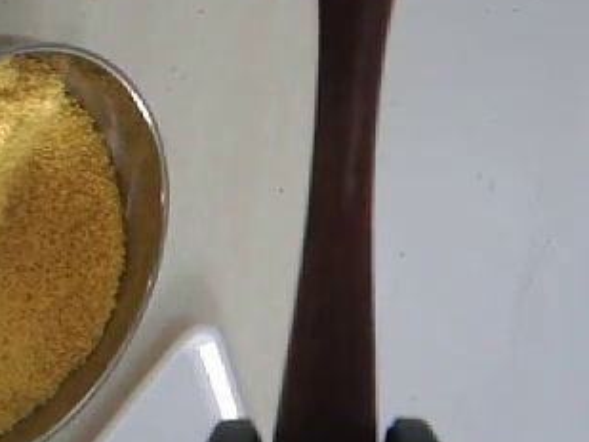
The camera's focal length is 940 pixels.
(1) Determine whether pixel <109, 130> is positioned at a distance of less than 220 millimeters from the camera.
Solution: No
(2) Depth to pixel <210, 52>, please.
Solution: 482 millimeters or so.
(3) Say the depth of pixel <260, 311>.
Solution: Somewhere near 599 millimeters.
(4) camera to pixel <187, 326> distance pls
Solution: Estimated at 526 millimeters.
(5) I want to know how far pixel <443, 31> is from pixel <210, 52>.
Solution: 153 millimeters
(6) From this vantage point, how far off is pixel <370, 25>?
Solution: The camera is 111 millimeters from pixel <370, 25>.
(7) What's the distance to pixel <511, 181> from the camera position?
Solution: Around 555 millimeters.
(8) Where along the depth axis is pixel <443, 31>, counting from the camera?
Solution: That's 557 millimeters.
